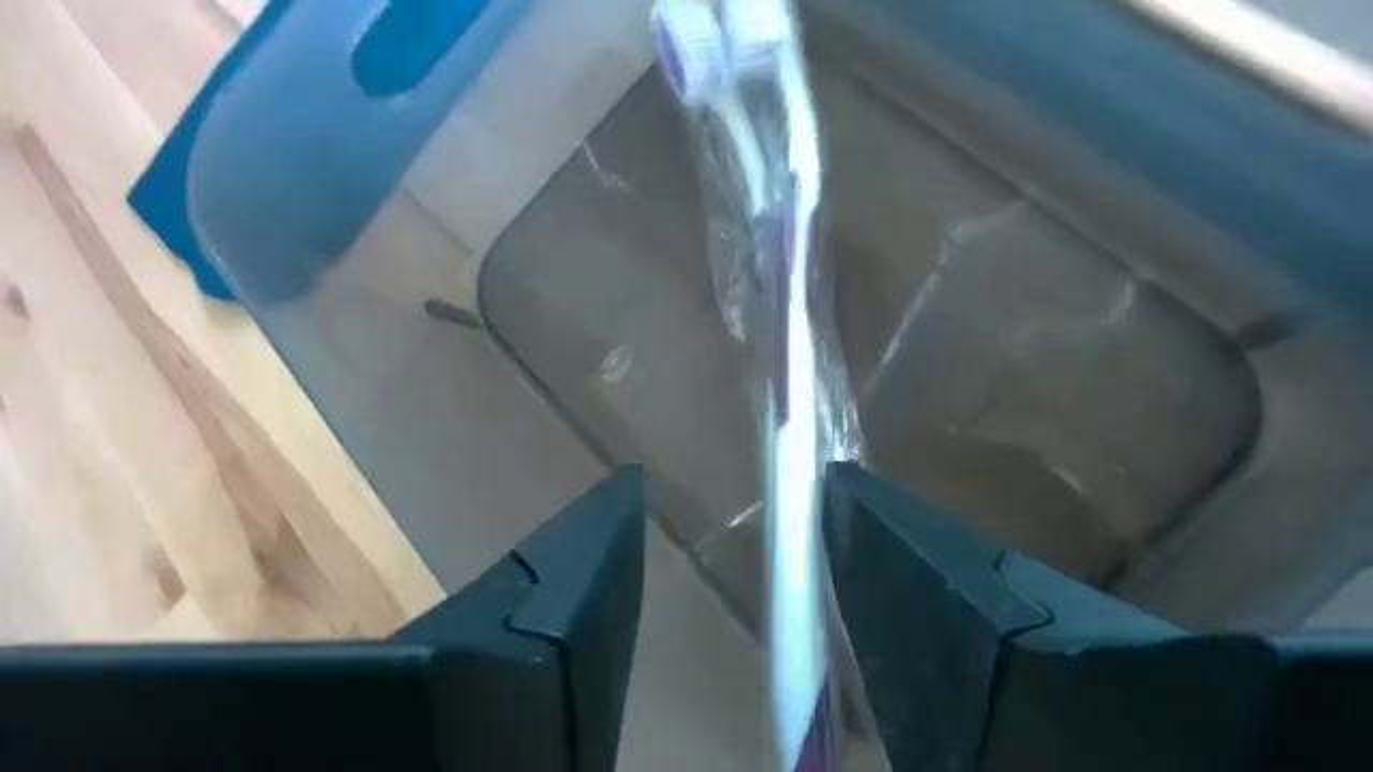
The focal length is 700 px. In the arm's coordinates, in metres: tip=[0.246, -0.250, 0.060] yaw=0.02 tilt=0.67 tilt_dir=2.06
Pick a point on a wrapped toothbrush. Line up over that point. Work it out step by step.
Wrapped toothbrush: at (777, 408)
Going straight down, the gripper lands at: (789, 507)
Gap right in the picture ≈ -0.003 m
Gap up in the picture ≈ 0.021 m
Picture right, in the arm's axes = (cos(yaw), sin(yaw)) = (cos(0.02), sin(0.02)) = (1.000, 0.020)
Picture up, in the arm's axes = (-sin(yaw), cos(yaw)) = (-0.020, 1.000)
Move = gap right · picture right + gap up · picture up = -0.003 · (1.000, 0.020) + 0.021 · (-0.020, 1.000) = (-0.003, 0.021) m
Goal = tip + move = (0.246, -0.250) + (-0.003, 0.021) = (0.243, -0.229) m
Length of the move = √((-0.003)² + 0.021²) = 0.021 m
Lined up to begin with (within 0.02 m)? 0.021 ≥ 0.02, so no
